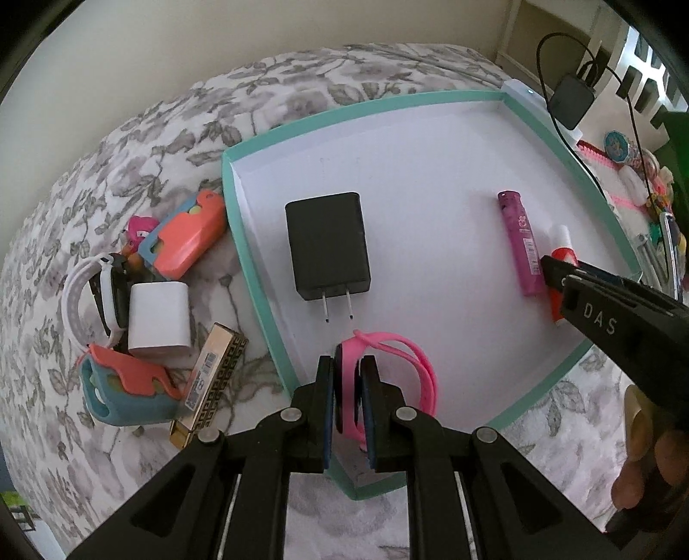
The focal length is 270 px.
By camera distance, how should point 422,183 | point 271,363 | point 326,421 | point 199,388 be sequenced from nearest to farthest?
point 326,421 < point 199,388 < point 271,363 < point 422,183

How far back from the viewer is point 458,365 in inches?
5.41

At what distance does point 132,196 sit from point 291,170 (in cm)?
18.2

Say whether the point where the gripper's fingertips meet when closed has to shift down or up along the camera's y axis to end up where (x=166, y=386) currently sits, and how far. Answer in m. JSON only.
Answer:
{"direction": "down", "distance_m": 0.022}

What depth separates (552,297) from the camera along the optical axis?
13.8cm

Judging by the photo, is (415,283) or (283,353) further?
(415,283)

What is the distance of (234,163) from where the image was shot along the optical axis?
0.557 feet

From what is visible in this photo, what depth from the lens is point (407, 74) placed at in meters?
0.230

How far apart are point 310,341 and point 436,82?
1.039 feet

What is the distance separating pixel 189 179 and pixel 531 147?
335 millimetres

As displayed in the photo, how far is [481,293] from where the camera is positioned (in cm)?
14.9

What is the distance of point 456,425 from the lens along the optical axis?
128mm

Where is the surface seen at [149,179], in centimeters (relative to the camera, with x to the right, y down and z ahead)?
(-20.0, -12.0, 20.0)

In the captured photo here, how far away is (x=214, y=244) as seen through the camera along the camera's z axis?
171 millimetres

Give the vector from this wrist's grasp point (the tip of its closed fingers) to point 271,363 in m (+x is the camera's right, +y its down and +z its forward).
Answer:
(-0.041, 0.004, 0.015)

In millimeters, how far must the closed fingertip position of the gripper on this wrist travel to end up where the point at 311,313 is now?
37

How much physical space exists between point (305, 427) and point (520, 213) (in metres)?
0.187

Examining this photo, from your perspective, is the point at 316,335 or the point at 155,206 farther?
the point at 155,206

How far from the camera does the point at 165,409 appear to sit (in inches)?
4.68

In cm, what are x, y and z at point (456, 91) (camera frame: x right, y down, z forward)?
(10.6, -19.3, 17.6)

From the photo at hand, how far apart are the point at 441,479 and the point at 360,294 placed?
0.112 m

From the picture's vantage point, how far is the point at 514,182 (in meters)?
0.174

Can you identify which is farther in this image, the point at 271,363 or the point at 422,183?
the point at 422,183

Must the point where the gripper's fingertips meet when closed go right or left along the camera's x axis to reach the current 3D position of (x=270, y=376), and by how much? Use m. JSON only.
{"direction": "left", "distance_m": 0.042}

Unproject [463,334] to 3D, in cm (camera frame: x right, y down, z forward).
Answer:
(7.0, 2.3, 14.2)

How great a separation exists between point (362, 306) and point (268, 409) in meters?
0.081

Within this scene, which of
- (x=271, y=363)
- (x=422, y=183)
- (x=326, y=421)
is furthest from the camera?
(x=422, y=183)
